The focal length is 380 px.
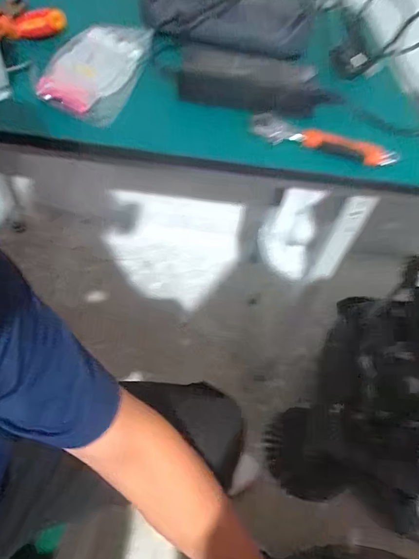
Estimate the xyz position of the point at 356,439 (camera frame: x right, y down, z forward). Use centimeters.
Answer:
(35.0, 38.1, 90.7)

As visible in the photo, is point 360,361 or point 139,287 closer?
point 360,361

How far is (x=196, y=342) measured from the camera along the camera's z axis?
3.661 ft

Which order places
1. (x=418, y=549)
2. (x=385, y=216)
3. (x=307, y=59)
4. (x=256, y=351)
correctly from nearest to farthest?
(x=307, y=59), (x=418, y=549), (x=256, y=351), (x=385, y=216)

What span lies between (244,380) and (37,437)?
31.57 inches

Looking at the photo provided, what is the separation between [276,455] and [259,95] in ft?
2.667

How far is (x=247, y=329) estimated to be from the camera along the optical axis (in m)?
1.163

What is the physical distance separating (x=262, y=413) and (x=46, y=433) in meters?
0.780

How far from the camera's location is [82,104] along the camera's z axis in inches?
18.58

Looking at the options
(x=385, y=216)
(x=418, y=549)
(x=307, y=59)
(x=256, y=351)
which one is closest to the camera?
(x=307, y=59)

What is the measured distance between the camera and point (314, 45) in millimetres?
633

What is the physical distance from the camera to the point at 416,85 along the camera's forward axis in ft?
2.827

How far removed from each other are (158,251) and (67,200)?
34.1 cm

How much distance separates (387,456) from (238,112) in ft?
2.660

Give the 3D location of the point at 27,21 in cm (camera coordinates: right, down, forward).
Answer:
(-26.7, -37.8, 56.0)

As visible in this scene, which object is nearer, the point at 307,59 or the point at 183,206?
the point at 307,59

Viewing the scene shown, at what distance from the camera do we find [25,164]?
3.901ft

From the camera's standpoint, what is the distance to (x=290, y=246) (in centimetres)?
139.6

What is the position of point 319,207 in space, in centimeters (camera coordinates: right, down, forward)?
(35.7, -23.4, 124.1)

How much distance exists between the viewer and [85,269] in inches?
47.67

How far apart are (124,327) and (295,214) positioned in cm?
67.5

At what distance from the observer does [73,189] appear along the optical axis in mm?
1240

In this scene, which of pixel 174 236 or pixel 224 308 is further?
pixel 174 236
